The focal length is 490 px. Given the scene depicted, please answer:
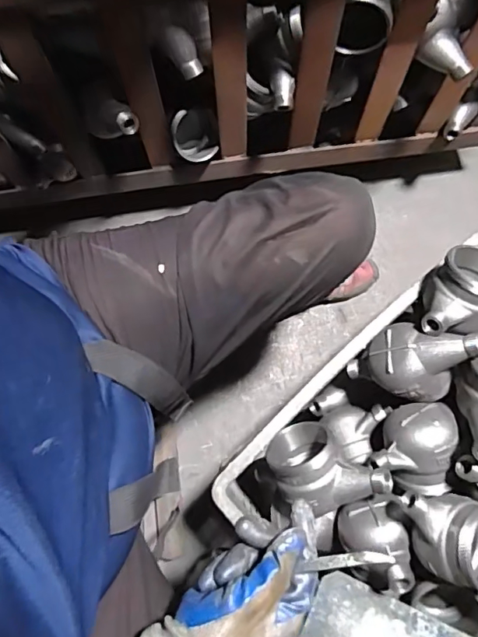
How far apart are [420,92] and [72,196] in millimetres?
552

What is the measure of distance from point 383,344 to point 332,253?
19.1 centimetres

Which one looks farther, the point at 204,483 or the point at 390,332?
the point at 204,483

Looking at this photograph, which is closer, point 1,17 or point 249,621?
point 249,621

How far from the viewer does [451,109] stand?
0.734m

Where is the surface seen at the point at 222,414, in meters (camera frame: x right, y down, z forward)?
(-0.029, 0.164, 0.835)

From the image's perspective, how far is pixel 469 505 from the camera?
0.492 metres

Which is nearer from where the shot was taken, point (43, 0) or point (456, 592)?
point (43, 0)

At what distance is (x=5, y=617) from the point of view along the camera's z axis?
0.234 m

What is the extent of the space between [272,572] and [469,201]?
79.2 centimetres

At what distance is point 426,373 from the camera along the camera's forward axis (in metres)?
0.539

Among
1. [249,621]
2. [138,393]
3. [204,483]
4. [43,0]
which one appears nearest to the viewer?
[249,621]

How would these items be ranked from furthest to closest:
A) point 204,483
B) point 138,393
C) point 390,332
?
point 204,483 → point 390,332 → point 138,393

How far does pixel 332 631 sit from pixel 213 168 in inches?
25.42

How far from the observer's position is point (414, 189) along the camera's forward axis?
3.012ft

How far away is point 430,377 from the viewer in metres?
0.542

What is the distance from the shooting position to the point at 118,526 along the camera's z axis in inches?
14.32

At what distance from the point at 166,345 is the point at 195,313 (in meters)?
0.041

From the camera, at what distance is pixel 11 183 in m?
0.746

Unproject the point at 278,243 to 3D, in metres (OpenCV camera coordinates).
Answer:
(0.034, -0.065, 0.421)

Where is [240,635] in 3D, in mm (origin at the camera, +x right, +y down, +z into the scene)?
(1, 225, 347)

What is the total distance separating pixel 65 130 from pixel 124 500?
52.8cm

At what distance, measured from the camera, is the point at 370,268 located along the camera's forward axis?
84.4 centimetres
